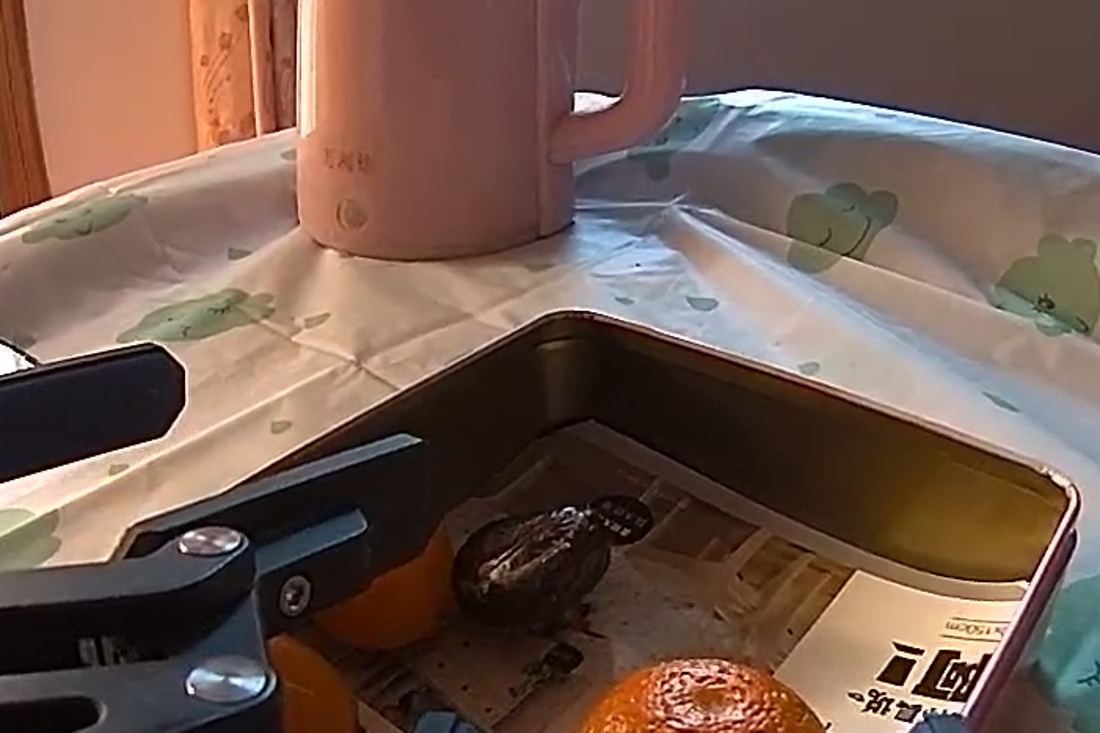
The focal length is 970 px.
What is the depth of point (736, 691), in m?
0.161
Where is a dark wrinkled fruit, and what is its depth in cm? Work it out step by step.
Pixel: (521, 567)
Opposite edges: (453, 587), (609, 558)
Size in the image = sqrt((609 - 453)^2 + (587 - 558)^2) = 159 px
True size: about 3.5 cm
Depth = focal length * true size / size in the image = 970 * 3.5 / 159 = 21.4 cm
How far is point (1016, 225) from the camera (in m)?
0.372
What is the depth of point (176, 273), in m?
0.393
